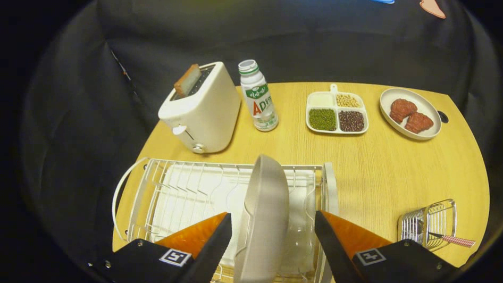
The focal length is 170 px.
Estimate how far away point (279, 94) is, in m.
0.52
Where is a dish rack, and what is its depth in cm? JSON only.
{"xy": [182, 196], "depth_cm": 34.4}
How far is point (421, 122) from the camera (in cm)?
35.0
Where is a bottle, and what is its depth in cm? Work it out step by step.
Pixel: (258, 97)
Edges: (244, 99), (269, 91)
Size in the image = sqrt((269 - 244)^2 + (99 - 91)^2) = 26 px
Actual size ≈ 5.4 cm
Distance from the camera = focal length * actual size / size in the image = 170 * 5.4 / 26 = 35.3 cm
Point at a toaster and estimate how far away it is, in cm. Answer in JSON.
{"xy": [200, 108], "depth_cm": 30.0}
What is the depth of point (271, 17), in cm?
41.5
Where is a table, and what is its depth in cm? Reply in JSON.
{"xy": [400, 172], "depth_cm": 31.3}
